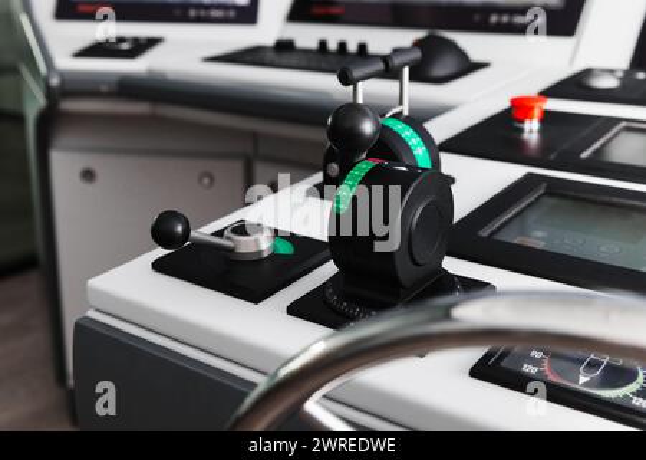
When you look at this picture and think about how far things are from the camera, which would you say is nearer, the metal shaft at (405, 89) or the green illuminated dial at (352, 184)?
the green illuminated dial
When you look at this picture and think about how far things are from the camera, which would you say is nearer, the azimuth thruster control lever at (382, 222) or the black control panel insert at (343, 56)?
the azimuth thruster control lever
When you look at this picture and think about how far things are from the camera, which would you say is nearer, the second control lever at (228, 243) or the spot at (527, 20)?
the second control lever at (228, 243)
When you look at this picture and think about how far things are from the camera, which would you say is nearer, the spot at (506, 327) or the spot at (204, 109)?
the spot at (506, 327)
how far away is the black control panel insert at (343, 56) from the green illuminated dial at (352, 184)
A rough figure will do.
roughly 1.3 m
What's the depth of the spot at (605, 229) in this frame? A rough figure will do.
roughly 1.4 m
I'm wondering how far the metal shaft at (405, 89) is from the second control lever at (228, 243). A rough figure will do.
roughly 0.4 m
